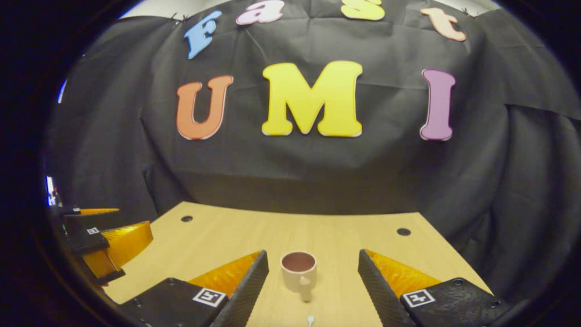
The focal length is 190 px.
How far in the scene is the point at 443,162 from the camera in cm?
55.1

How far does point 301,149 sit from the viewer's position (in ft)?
2.138

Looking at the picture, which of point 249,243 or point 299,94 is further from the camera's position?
point 299,94

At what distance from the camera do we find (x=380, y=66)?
0.563 m

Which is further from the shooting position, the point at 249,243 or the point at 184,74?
the point at 184,74

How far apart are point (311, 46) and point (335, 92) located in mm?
257

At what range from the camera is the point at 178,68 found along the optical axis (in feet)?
2.346

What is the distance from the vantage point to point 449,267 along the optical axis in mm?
304

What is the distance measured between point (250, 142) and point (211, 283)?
64.5 centimetres

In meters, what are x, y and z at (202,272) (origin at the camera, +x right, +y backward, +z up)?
(-0.253, -0.392, -0.318)

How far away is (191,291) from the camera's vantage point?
0.063 metres

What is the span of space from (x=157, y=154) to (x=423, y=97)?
3.931 ft

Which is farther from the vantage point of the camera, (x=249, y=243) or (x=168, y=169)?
(x=168, y=169)

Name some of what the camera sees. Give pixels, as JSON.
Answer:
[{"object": "pale cup", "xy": [297, 270]}]

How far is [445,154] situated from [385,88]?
1.185 ft

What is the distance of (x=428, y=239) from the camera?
0.459m

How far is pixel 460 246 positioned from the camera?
56.4cm

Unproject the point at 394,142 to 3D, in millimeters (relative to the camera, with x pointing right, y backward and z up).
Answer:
(349, -574, 90)
